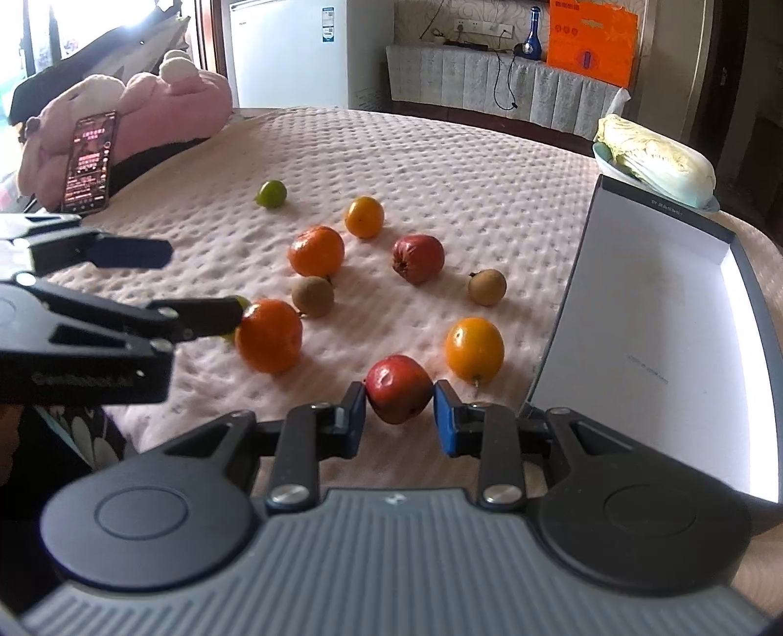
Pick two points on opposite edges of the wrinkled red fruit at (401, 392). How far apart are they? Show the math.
True size ≈ 2.7 cm
Edge pixels: (381, 360), (415, 416)
Size in pixels = √((415 - 381)² + (416 - 360)²) = 66 px
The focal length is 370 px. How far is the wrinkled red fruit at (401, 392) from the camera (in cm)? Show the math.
Depth = focal length · true size / size in pixels = 370 · 2.7 / 66 = 15.1 cm
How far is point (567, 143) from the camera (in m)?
1.516
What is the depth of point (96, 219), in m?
0.336
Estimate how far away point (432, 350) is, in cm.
20.9
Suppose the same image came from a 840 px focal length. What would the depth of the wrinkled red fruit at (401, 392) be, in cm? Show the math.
Depth = focal length · true size / size in pixels = 840 · 2.7 / 66 = 34.4 cm
